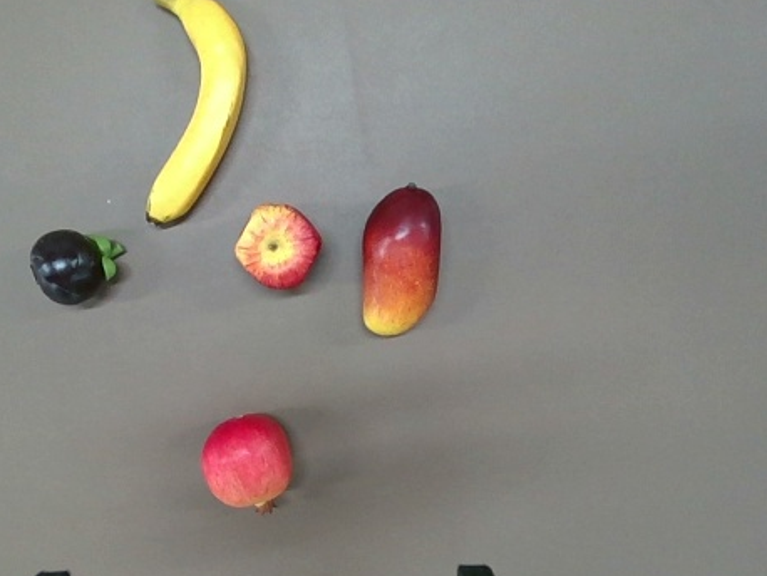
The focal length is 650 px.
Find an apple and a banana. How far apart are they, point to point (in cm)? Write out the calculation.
Apple: pixel (280, 246), depth ≈ 50.4 cm
Banana: pixel (201, 104), depth ≈ 50.8 cm
Difference across the image ≈ 12.9 cm
Depth difference = 50.8 - 50.4 = 0.4 cm
Distance = sqrt(difference across the image^2 + depth difference^2) = sqrt(12.9^2 + 0.4^2) = 12.9 cm
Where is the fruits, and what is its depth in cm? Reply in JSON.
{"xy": [248, 461], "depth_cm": 53.2}
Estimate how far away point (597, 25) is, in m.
0.522
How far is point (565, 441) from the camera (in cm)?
58.4
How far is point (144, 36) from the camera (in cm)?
53.4
